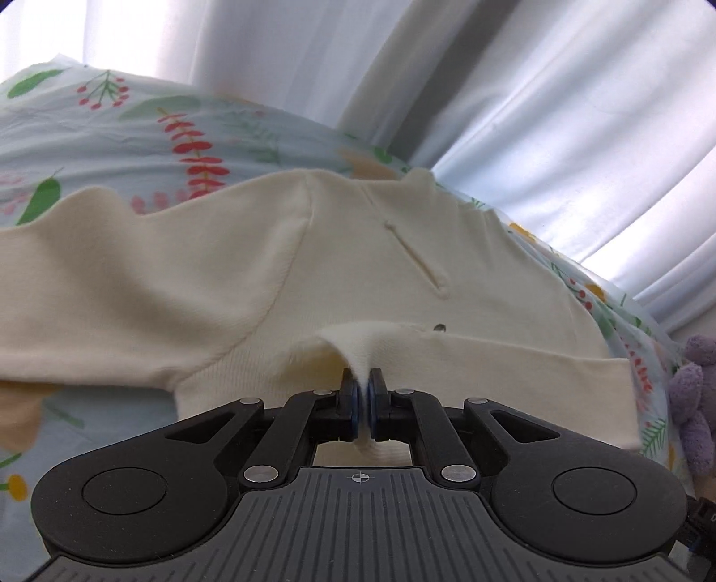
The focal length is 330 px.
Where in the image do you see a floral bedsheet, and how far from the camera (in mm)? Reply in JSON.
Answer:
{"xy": [112, 134], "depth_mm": 203}

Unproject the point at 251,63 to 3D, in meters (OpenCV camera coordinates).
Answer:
(-0.115, -0.250, 0.284)

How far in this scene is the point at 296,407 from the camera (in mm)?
91

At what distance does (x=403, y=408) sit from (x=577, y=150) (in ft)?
1.403

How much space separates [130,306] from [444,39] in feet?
1.152

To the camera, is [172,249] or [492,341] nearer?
[172,249]

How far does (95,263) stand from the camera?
0.457 feet

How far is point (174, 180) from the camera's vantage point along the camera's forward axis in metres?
0.212

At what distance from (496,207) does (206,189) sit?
0.388m

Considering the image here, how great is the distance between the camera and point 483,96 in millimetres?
311

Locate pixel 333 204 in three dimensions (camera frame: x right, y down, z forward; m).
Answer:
(-0.019, -0.069, 0.248)

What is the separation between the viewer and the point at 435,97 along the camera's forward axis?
32.1cm

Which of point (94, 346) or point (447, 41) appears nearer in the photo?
point (94, 346)

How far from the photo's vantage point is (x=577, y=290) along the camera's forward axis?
0.378 meters

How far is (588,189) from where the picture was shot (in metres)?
0.385

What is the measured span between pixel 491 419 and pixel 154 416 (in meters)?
0.147

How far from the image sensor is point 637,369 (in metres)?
0.360

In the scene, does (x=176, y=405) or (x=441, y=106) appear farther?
(x=441, y=106)

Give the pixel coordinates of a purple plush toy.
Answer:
(694, 394)
